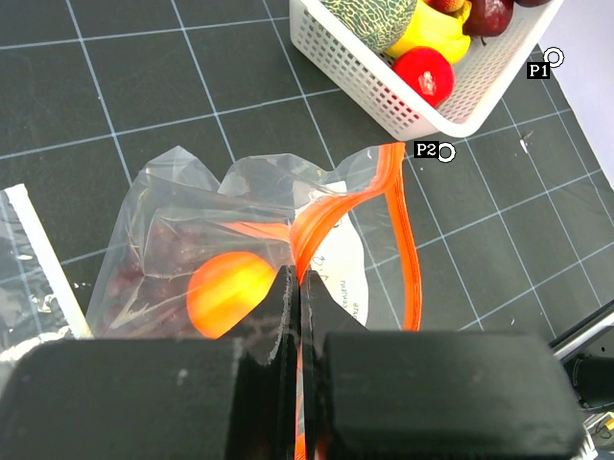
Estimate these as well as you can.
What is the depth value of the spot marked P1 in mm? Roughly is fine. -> Approximately 637mm
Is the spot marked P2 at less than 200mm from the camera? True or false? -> False
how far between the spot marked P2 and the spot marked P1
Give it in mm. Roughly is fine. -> Approximately 337mm
